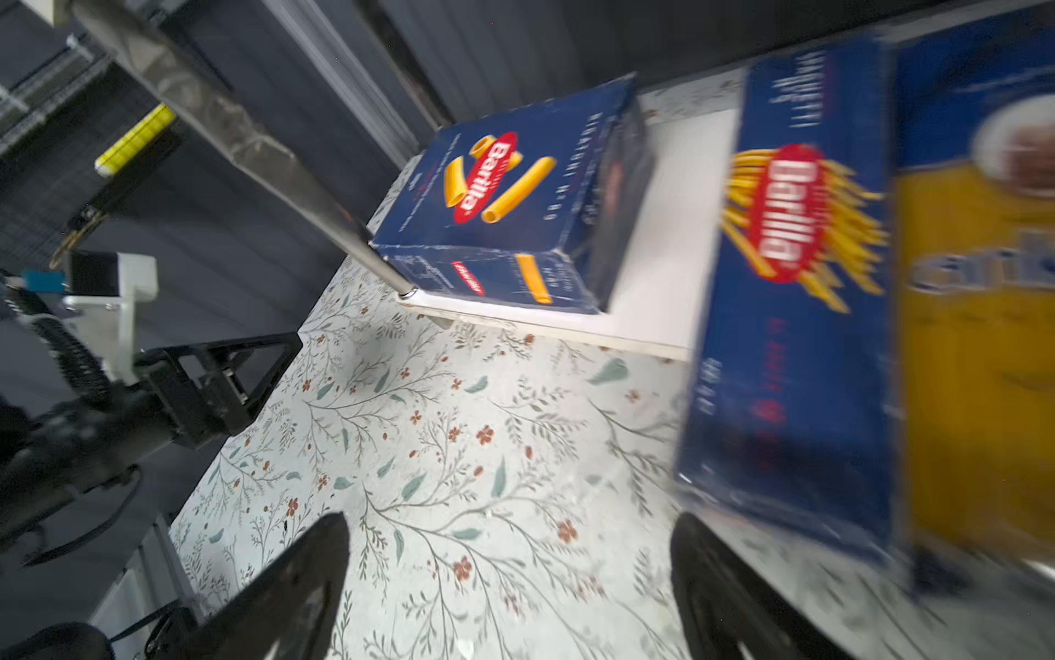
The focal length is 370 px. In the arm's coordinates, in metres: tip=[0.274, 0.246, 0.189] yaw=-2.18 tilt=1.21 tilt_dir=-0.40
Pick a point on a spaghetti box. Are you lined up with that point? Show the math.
Spaghetti box: at (511, 218)
Spot straight below the gripper: (653, 595)
Error right in the image: about -0.016 m
Error up in the image: about 0.182 m
Image right, in the arm's axes = (cos(yaw), sin(yaw)) = (cos(-2.18), sin(-2.18)) = (-0.572, -0.820)
Image up, in the arm's axes = (-sin(yaw), cos(yaw)) = (0.820, -0.572)
Move = error right * image right + error up * image up = -0.016 * (-0.572, -0.820) + 0.182 * (0.820, -0.572) = (0.158, -0.091) m
Goal = tip + move = (0.274, 0.246) + (0.158, -0.091) = (0.432, 0.155) m
Length of the move = sqrt(0.158^2 + (-0.091)^2) = 0.182 m
Lined up (within 0.02 m)? 0.182 >= 0.02, so no
